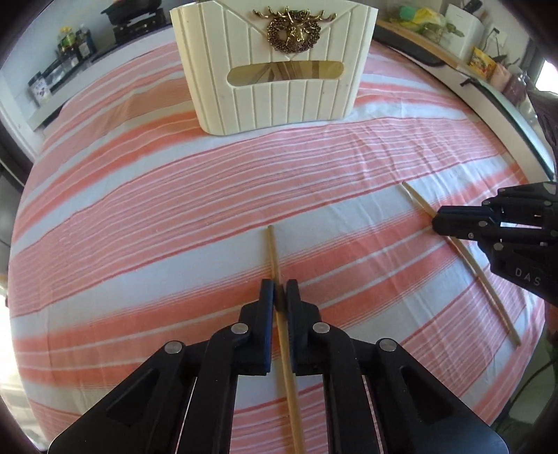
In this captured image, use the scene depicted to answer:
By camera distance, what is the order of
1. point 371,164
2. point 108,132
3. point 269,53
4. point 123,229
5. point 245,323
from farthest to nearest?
point 108,132 > point 371,164 > point 123,229 > point 269,53 > point 245,323

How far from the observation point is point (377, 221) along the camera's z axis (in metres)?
0.14

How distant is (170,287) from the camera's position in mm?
123

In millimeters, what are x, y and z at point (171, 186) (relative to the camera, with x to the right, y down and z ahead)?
(-84, -35, 154)

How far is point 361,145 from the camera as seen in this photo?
17.6 centimetres

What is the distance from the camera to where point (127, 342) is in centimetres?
10.5

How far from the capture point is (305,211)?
14.6cm

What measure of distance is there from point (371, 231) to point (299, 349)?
101mm

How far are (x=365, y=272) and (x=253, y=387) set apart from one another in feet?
0.32

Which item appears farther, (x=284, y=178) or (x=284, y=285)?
(x=284, y=178)

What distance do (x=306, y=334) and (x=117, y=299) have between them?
13.1cm

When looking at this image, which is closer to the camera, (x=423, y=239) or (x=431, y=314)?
(x=431, y=314)

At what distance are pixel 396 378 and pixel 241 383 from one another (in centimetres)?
8.8

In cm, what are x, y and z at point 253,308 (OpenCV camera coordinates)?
(-1.1, 3.6, 9.6)

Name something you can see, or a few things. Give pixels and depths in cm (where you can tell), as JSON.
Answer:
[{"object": "gold deer-head ornament", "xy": [293, 31]}, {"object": "striped tablecloth", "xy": [140, 209], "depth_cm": 14.6}, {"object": "cream ribbed holder", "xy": [274, 66], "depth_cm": 12.8}]

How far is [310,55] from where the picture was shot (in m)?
0.12

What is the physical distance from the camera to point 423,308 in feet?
0.39

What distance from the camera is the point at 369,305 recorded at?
12.0 cm
